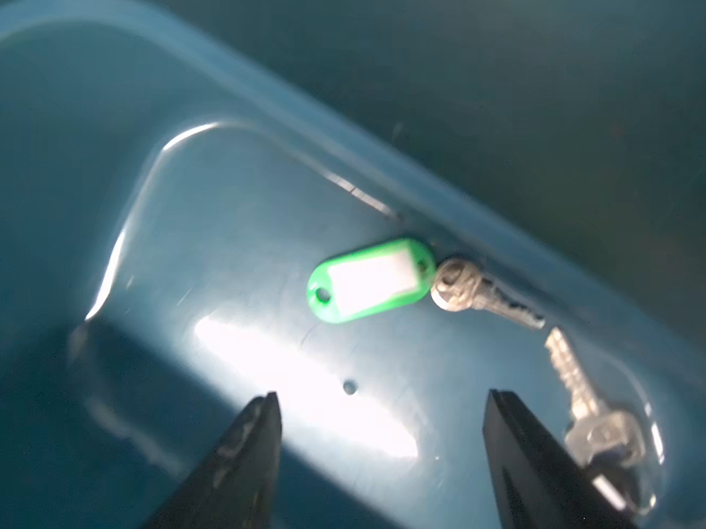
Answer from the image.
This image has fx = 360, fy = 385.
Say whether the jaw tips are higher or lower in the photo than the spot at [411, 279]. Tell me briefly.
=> The jaw tips are lower in the photo.
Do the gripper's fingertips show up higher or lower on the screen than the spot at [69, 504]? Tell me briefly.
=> In the frame, the gripper's fingertips appear higher than the spot at [69, 504].
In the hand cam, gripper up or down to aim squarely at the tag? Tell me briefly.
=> Up from the camera's view.
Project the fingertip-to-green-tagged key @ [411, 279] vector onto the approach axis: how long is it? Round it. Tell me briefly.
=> 4 cm more.
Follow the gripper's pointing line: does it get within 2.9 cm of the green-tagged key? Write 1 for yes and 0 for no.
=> 1
